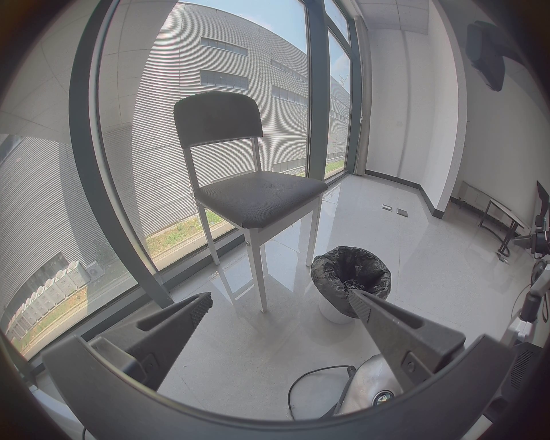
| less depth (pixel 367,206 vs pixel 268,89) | Pixel 268,89. |
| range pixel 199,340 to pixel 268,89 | 137 cm. |
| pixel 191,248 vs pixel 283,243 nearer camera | Pixel 191,248. |
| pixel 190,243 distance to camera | 73 cm. |
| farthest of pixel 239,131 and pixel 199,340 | Pixel 239,131. |
